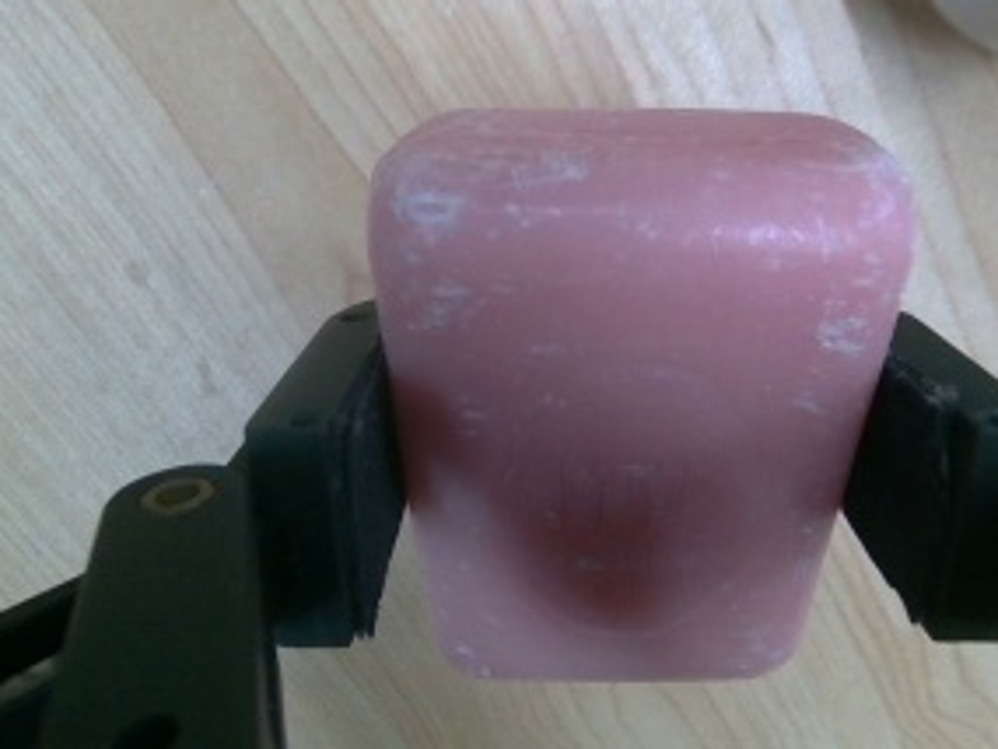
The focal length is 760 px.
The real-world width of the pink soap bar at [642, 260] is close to 1.8 inches.
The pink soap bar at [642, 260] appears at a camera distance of 2.5 inches.
